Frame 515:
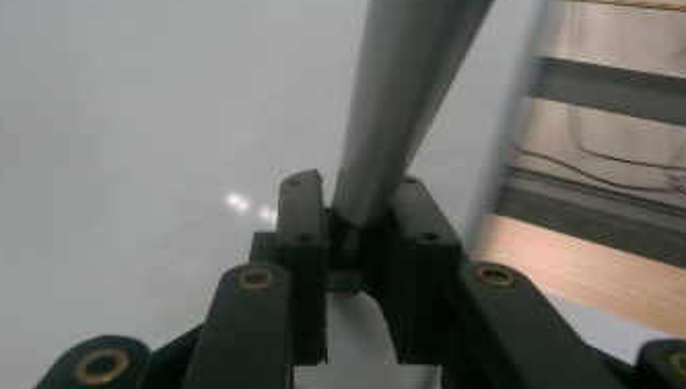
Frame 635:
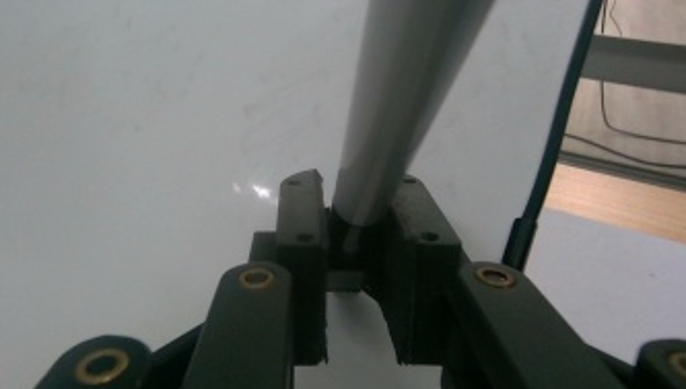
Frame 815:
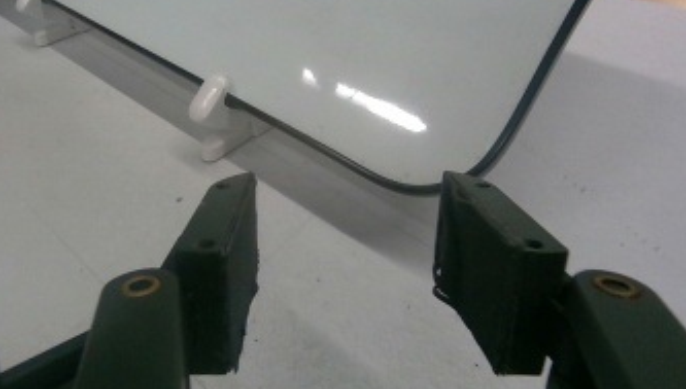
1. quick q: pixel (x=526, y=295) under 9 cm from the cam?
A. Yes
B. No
A
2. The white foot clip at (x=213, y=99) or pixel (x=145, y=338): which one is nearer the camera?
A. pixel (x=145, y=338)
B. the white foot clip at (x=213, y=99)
A
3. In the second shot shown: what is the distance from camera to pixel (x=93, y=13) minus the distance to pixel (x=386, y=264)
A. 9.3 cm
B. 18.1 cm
A
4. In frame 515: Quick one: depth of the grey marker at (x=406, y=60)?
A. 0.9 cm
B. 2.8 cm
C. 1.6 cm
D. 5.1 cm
D
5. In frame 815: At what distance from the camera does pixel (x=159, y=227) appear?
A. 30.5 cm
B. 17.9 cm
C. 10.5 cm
B
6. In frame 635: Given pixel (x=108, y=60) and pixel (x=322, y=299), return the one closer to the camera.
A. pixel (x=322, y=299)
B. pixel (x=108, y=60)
A
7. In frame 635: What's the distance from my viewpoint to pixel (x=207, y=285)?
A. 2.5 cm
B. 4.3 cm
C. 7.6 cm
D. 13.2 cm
D
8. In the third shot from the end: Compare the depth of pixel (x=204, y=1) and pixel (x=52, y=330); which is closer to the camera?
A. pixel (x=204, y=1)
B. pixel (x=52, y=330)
B
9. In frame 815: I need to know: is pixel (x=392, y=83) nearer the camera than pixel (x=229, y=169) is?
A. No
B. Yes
B
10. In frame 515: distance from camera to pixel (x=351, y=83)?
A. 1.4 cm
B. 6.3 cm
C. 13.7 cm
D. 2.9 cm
C
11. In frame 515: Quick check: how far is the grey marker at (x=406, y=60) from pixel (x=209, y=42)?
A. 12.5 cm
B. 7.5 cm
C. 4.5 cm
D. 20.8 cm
A
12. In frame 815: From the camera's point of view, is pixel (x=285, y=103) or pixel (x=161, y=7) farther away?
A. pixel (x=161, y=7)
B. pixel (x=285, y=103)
A
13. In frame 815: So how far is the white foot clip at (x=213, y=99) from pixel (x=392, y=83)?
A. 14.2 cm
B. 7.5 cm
B
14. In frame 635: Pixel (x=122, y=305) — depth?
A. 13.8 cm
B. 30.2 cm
A
